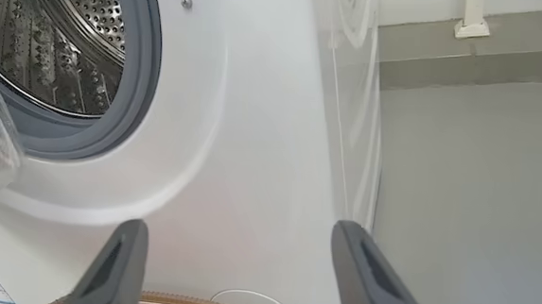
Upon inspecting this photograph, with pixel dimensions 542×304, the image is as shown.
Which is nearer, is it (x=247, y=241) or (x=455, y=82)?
(x=247, y=241)

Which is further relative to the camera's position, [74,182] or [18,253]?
[18,253]

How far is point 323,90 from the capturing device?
1.108 feet

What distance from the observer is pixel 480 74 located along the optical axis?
1015 millimetres

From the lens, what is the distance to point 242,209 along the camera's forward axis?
1.362 feet

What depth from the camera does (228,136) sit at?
374 mm

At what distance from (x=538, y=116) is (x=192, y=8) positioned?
2.617ft

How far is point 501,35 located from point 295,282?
873 mm

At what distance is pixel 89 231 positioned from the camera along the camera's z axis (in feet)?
1.618

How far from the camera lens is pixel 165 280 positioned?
50.3cm

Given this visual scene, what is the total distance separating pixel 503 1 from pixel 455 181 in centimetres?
58.0

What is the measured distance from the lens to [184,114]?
0.397 m

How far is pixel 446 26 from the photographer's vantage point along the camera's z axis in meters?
1.129

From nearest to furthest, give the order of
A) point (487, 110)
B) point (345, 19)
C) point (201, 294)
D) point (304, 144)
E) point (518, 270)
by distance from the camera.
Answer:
1. point (304, 144)
2. point (345, 19)
3. point (201, 294)
4. point (518, 270)
5. point (487, 110)

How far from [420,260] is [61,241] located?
0.471 m

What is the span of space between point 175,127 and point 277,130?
4.01 inches

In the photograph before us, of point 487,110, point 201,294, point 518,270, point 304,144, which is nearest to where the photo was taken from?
point 304,144

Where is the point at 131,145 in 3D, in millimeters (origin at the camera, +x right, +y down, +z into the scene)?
(-134, -5, 434)

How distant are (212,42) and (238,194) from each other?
0.443ft

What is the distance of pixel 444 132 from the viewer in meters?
0.912

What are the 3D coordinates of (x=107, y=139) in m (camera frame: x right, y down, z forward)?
(-0.159, -0.011, 0.434)

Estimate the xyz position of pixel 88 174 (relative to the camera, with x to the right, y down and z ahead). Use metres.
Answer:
(-0.194, 0.025, 0.472)
